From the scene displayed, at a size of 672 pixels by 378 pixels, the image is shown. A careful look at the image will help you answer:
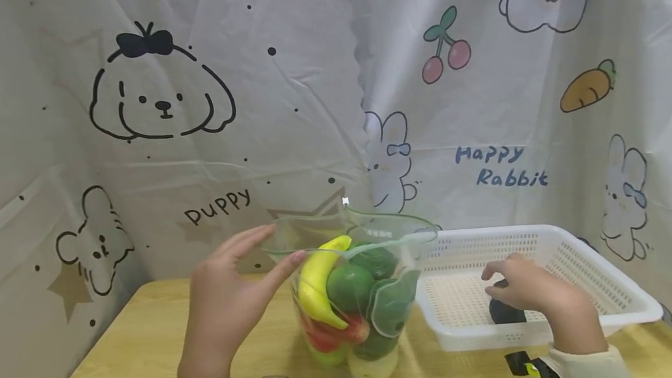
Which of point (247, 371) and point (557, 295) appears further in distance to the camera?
point (247, 371)

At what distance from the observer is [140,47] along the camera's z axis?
520mm

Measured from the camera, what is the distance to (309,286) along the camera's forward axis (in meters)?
0.381

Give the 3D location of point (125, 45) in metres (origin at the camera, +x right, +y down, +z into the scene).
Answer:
(-0.323, -0.244, 0.517)

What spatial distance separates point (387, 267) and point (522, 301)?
17.0cm

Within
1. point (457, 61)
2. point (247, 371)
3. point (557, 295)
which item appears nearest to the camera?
point (557, 295)

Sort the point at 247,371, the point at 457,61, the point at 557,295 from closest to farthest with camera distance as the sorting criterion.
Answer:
the point at 557,295, the point at 247,371, the point at 457,61

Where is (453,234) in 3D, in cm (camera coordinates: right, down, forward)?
(25.1, 10.7, 65.6)

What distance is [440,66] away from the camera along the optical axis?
576 millimetres

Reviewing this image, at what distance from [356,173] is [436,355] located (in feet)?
1.239

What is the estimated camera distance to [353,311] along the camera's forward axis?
36.2 centimetres

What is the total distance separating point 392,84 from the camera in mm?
570

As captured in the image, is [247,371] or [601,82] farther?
[601,82]

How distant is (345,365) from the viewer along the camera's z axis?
45.6 cm

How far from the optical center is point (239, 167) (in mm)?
601

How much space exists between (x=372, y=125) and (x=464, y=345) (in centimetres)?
44.3

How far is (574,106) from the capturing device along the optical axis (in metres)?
0.621

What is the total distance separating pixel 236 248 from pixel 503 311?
46.5 cm

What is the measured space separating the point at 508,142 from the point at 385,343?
51.0 cm

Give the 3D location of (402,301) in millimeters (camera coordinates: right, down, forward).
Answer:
(83, 156, 382)

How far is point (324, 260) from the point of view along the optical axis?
0.413 metres

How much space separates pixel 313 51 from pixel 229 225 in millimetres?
398
